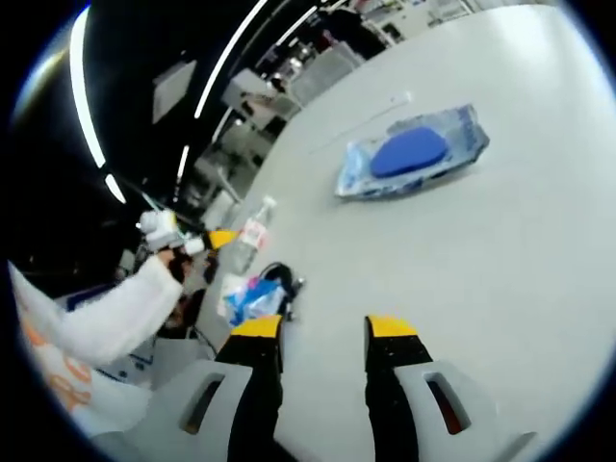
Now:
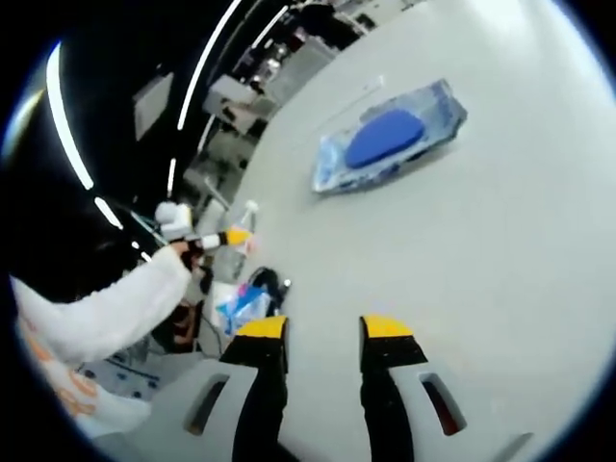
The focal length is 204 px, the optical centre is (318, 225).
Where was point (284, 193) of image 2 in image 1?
[303, 193]
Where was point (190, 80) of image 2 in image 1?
[212, 70]
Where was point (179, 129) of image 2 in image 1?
[196, 117]
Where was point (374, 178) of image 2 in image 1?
[398, 190]
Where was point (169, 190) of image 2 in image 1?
[179, 176]
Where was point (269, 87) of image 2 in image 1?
[290, 86]
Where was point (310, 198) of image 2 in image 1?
[331, 201]
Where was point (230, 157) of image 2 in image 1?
[243, 151]
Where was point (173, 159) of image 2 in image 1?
[186, 146]
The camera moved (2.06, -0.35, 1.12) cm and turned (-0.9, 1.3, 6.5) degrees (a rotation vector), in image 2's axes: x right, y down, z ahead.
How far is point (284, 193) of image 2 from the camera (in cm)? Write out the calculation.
Match in image 1: (303, 193)
Lens distortion: small
Without the rotation = (303, 193) rotated by (0.9, -1.3, -6.5) degrees = (295, 192)
Disparity in x = 295 - 284 = 11 px
Pixels from centre = 295 - 318 = -23 px
Depth = (focal length * move right - pixels from centre * move ahead) / disparity = (204 * 2.06 - (-23) * 1.12) / 11 = (420.24 - (-25.76)) / 11 = 446 / 11 = 40.5 cm
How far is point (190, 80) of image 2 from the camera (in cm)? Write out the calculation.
Match in image 1: (212, 70)
Lens distortion: too large to triangulate
Estimated depth ≈ 266.4 cm
